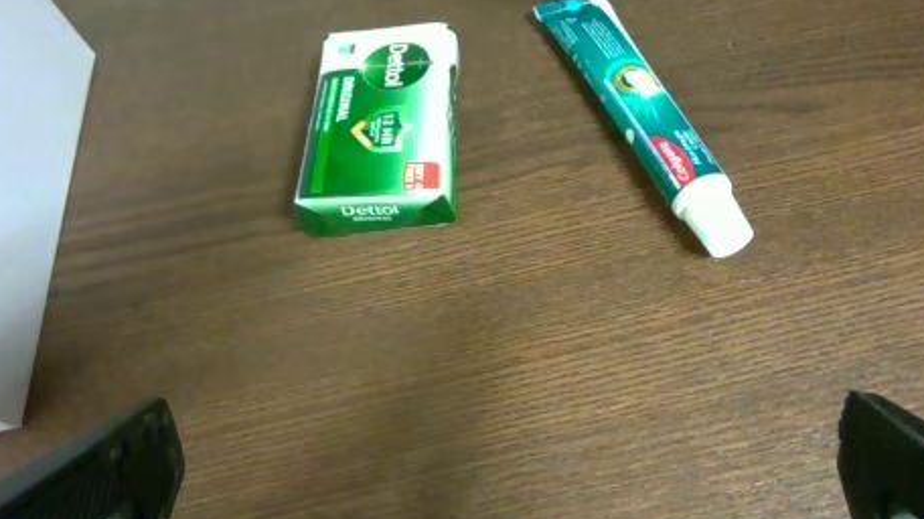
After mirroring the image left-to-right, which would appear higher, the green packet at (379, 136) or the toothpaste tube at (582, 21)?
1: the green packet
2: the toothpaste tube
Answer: 2: the toothpaste tube
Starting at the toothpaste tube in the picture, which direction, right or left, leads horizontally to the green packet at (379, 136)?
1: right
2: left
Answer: 2: left
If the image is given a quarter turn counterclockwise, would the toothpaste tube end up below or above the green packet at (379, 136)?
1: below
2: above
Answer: 2: above
